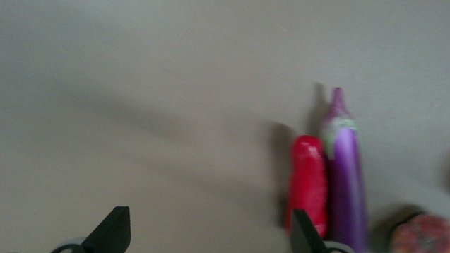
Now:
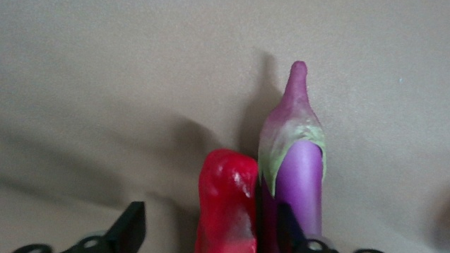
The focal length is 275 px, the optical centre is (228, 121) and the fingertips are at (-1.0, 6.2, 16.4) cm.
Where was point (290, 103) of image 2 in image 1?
[335, 109]
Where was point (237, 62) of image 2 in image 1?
[303, 90]
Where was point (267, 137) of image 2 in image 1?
[323, 127]
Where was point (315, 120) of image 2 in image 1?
[350, 116]
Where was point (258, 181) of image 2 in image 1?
[322, 150]
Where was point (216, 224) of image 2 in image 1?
[302, 172]
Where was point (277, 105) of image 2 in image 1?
[327, 110]
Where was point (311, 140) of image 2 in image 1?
[349, 127]
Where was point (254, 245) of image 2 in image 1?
[326, 185]
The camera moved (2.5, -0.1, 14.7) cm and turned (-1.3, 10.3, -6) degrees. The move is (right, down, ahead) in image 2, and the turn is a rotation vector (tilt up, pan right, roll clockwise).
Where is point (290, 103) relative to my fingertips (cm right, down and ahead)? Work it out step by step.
Same point in image 1: (335, 109)
Lens distortion: small
With the camera's turn undone = (335, 109) rotated by (1.3, -10.3, 6) degrees = (282, 112)
Disparity in y = 112 − 103 = 9 px, too small to triangulate
Estimated depth ≈ 14.9 cm
Right of the camera = (x − centre x) × depth / focal length = (290 − 228) × 14.9 / 275 = 3.4 cm
Down from the camera = (y − centre y) × depth / focal length = (103 − 121) × 14.9 / 275 = -1.0 cm
From the fingertips = (right, down, depth) − fingertips = (3.4, -1.0, 14.9) − (-1.0, 6.2, 16.4) = (4.4, -7.2, -1.5) cm
Between the fingers? no
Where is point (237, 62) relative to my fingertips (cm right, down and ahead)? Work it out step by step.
Same point in image 1: (303, 90)
Lens distortion: small
With the camera's turn undone = (303, 90) rotated by (1.3, -10.3, 6) degrees = (255, 90)
Disparity in y = 90 − 62 = 28 px
Pixels from centre = 90 − 121 = -31 px
Depth = (focal length × move down − pixels from centre × move ahead) / disparity = (275 × (-0.1) − (-31) × 14.7) / 28 = (-27.5 − (-455.7)) / 28 = 428.2 / 28 = 15.3 cm
Right of the camera = (x − centre x) × depth / focal length = (237 − 228) × 15.3 / 275 = 0.5 cm
Down from the camera = (y − centre y) × depth / focal length = (62 − 121) × 15.3 / 275 = -3.3 cm
From the fingertips = (right, down, depth) − fingertips = (0.5, -3.3, 15.3) − (-1.0, 6.2, 16.4) = (1.5, -9.5, -1.1) cm
Between the fingers? no
